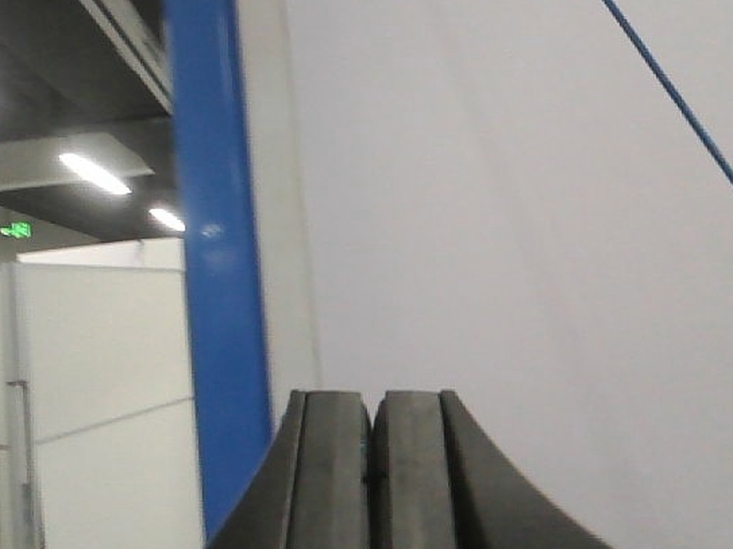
Input: Along the viewing direction, how far away is the spot at pixel x=227, y=387 (cm)?
Output: That's 47.7 cm.
Input: Estimate the camera's range to the spot at pixel x=570, y=387. [cm]
Output: Roughly 48.2 cm.
Input: What's the z-distance of the spot at pixel x=521, y=258 from the camera (cm)?
Output: Depth: 50.1 cm.
Input: Is the spot at pixel x=559, y=319 more than 20 cm from where the picture was taken? Reply YES or NO.
Output: YES
